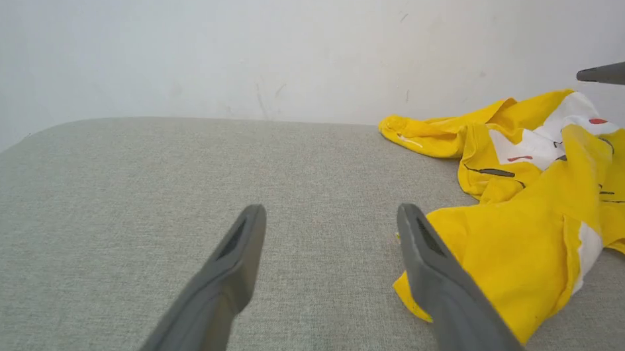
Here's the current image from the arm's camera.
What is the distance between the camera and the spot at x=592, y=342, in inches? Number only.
6.7
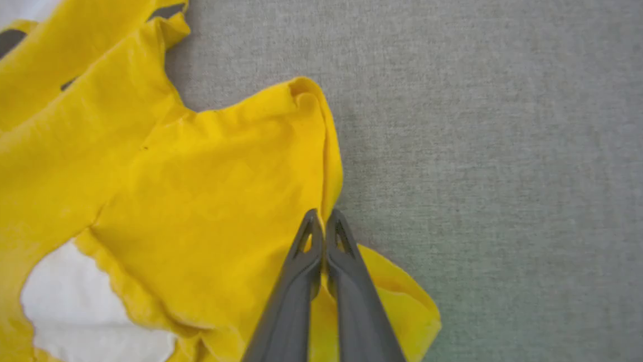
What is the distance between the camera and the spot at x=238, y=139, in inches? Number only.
4.4
